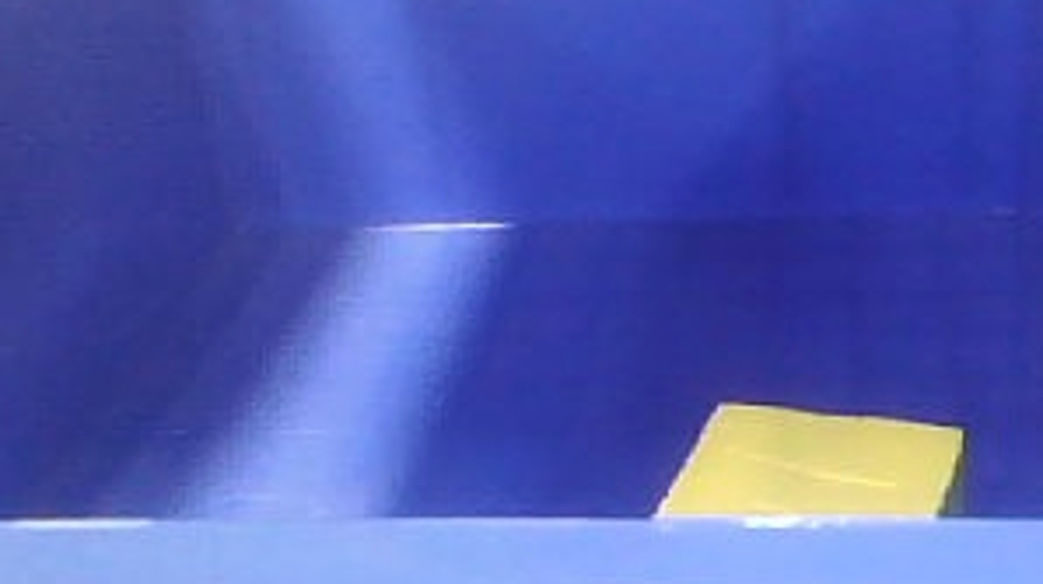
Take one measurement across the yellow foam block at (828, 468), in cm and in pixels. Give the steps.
Physical span ~ 6.4 cm
Edge pixels: (687, 458), (960, 478)
Apparent span = sqrt((960 - 687)**2 + (478 - 458)**2) = 274 px
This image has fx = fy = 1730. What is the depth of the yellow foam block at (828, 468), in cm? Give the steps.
Distance from the camera = focal length * physical span / apparent span = 1730 * 6.4 / 274 = 40.4 cm
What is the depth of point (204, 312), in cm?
61.6
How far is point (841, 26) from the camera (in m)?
0.632
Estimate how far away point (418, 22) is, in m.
0.639
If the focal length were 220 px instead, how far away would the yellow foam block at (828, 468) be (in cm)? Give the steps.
Distance from the camera = focal length * physical span / apparent span = 220 * 6.4 / 274 = 5.1 cm
